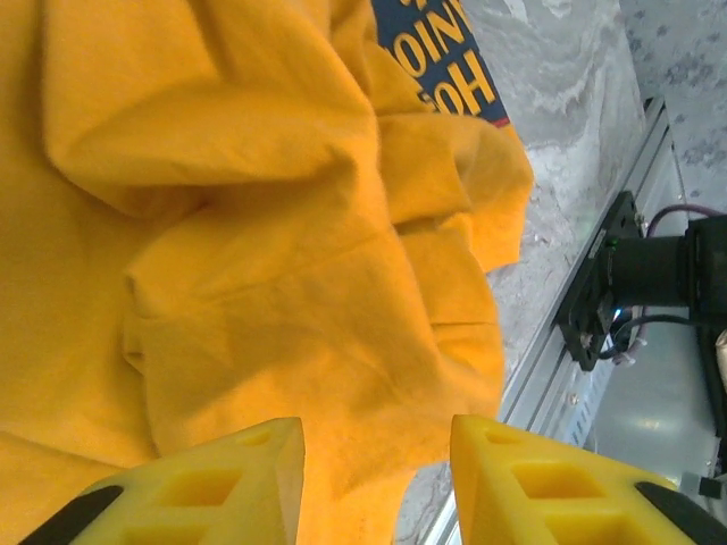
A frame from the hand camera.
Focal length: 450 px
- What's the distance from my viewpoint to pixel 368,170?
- ~0.105 meters.
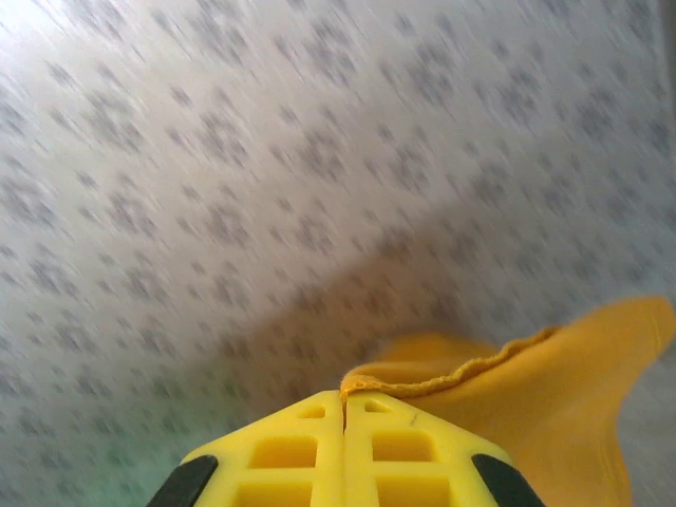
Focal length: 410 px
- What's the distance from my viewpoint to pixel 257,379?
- ~0.545 meters.
